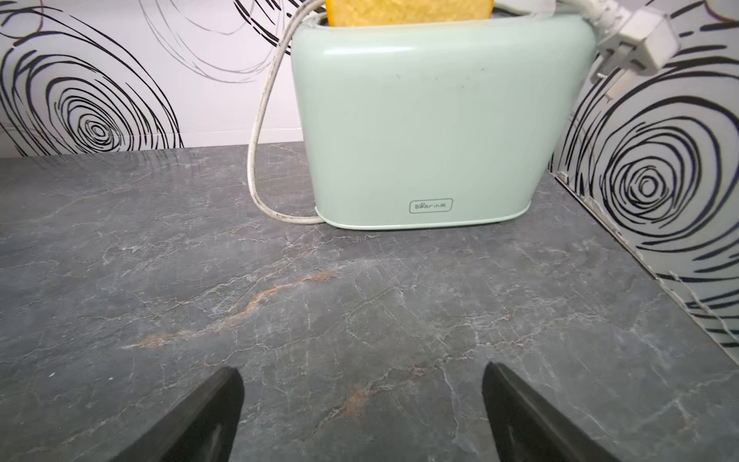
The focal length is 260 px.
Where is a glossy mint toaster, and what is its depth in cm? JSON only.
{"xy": [431, 119], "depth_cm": 18.2}
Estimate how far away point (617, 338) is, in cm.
18.7
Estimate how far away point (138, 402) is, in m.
0.173
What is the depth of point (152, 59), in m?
0.404
